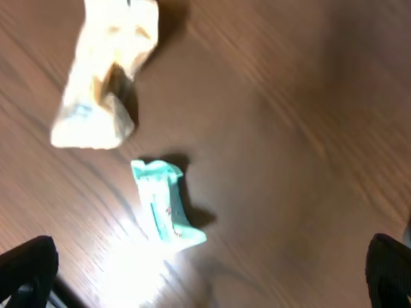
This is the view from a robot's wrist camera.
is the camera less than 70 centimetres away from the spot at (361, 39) Yes
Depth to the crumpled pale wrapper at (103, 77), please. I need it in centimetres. 34.0 centimetres
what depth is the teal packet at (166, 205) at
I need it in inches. 13.2 inches
